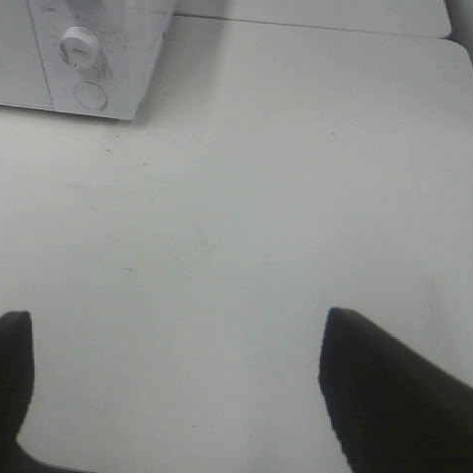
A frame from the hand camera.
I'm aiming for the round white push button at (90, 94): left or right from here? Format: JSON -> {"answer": "left"}
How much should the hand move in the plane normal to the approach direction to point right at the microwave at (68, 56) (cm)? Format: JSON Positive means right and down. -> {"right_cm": -9.5, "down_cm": -4.7}
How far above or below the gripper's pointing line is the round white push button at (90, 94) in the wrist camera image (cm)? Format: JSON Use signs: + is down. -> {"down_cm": -0.7}
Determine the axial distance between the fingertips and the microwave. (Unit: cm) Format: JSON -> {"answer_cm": 39.8}
